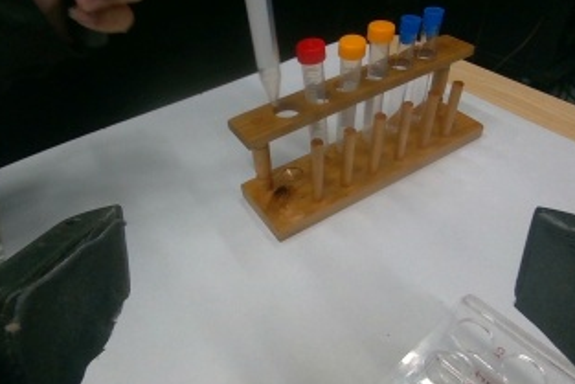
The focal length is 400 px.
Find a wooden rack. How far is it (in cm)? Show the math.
Pixel: (296, 193)
Edges: (243, 184), (458, 98)
Size in the image = √((458 − 243)² + (184 − 98)²) = 232 px
Physical size ≈ 20.6 cm
Depth = focal length × physical size ÷ size in the image = 400 × 20.6 ÷ 232 = 35.5 cm
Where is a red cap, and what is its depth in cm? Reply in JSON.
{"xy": [311, 56], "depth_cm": 28.3}
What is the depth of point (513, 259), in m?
0.297
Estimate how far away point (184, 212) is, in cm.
36.0
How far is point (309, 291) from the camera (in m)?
0.292
